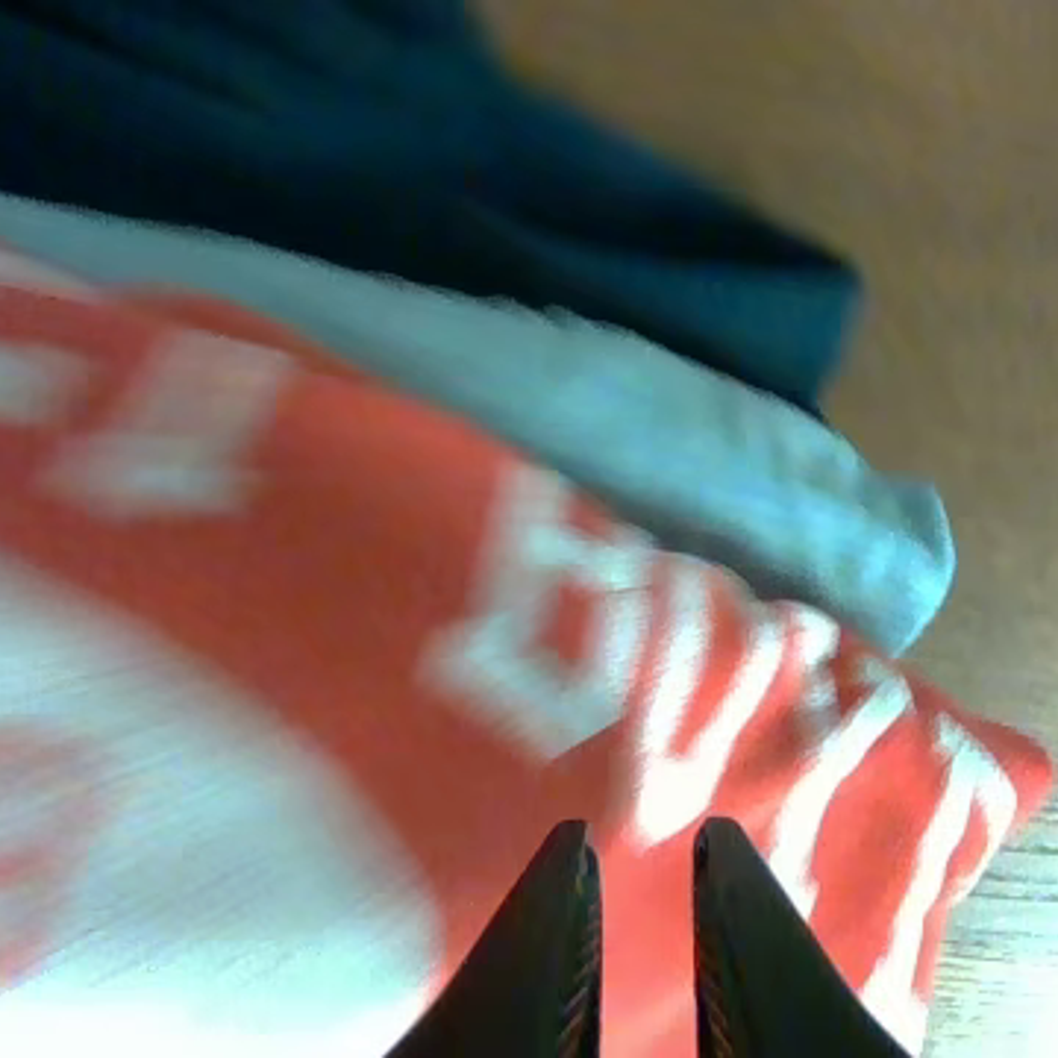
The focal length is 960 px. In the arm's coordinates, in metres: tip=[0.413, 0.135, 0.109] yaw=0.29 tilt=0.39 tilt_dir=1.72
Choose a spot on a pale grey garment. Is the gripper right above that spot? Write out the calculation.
Pale grey garment: at (733, 459)
Spot straight below the gripper: (621, 645)
Gap right in the image ≈ 0.015 m
Gap up in the image ≈ 0.040 m
Image right, in the arm's axes = (cos(yaw), sin(yaw)) = (cos(0.29), sin(0.29)) = (0.958, 0.286)
Image up, in the arm's axes = (-sin(yaw), cos(yaw)) = (-0.286, 0.958)
Move = gap right · image right + gap up · image up = 0.015 · (0.958, 0.286) + 0.040 · (-0.286, 0.958) = (0.003, 0.043) m
New position = tip + move = (0.413, 0.135) + (0.003, 0.043) = (0.416, 0.178) m
Length of the move = √(0.003² + 0.043²) = 0.043 m
Lined up (within 0.02 m)? 0.043 ≥ 0.02, so no
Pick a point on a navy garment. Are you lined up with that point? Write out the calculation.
Navy garment: at (315, 127)
Spot straight below the gripper: (621, 645)
Gap right in the image ≈ -0.057 m
Gap up in the image ≈ 0.102 m
Image right, in the arm's axes = (cos(yaw), sin(yaw)) = (cos(0.29), sin(0.29)) = (0.958, 0.286)
Image up, in the arm's axes = (-sin(yaw), cos(yaw)) = (-0.286, 0.958)
Move = gap right · image right + gap up · image up = -0.057 · (0.958, 0.286) + 0.102 · (-0.286, 0.958) = (-0.084, 0.081) m
New position = tip + move = (0.413, 0.135) + (-0.084, 0.081) = (0.329, 0.216) m
Length of the move = √((-0.084)² + 0.081²) = 0.117 m
Lined up (within 0.02 m)? 0.117 ≥ 0.02, so no
